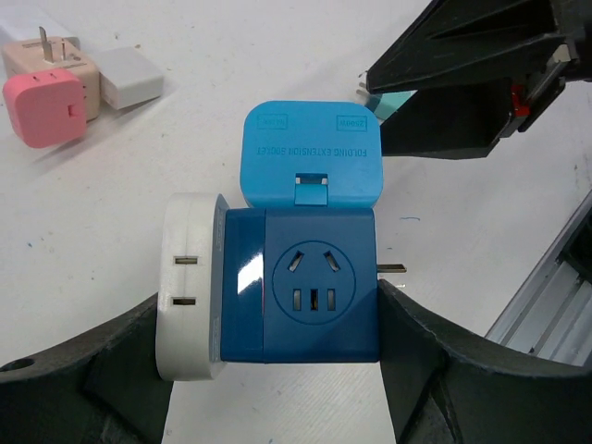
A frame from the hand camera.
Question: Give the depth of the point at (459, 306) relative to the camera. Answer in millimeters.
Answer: 365 millimeters

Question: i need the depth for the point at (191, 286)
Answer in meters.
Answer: 0.115 meters

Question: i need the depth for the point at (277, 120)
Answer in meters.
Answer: 0.161 meters

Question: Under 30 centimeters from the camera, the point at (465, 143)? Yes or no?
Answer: Yes

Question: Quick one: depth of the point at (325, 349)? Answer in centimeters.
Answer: 13.0 centimeters

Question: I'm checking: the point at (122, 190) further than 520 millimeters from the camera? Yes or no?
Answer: No

